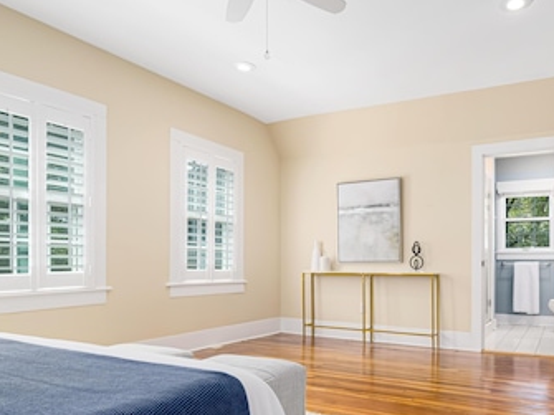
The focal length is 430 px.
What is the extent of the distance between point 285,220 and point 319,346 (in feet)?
6.25

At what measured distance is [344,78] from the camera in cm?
420

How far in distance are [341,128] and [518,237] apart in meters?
3.53

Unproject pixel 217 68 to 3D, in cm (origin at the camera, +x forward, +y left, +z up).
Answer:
(429, 48, 124)

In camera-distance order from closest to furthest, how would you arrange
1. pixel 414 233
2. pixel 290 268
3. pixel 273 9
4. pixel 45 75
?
1. pixel 273 9
2. pixel 45 75
3. pixel 414 233
4. pixel 290 268

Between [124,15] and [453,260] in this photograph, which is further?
[453,260]

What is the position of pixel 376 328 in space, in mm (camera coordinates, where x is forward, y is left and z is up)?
(4909, -1214, -1469)

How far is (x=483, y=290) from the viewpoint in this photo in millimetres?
4254

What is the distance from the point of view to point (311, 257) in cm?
558

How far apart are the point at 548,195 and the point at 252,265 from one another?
4554mm

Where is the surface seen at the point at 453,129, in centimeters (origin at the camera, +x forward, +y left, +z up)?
(449, -195, 84)

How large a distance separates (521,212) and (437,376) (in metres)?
4.21

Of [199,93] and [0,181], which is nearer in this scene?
[0,181]

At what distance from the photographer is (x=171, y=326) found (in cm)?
442

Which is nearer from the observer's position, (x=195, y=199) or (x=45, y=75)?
(x=45, y=75)

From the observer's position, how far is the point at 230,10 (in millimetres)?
2787

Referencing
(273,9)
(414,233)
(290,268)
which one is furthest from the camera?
(290,268)

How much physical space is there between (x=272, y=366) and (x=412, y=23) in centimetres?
264

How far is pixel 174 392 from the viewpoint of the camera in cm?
111

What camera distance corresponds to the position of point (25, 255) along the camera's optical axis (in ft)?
11.6

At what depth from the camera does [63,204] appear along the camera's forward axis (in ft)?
12.4

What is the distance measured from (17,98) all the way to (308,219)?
3.21 metres

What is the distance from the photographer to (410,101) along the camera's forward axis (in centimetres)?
456
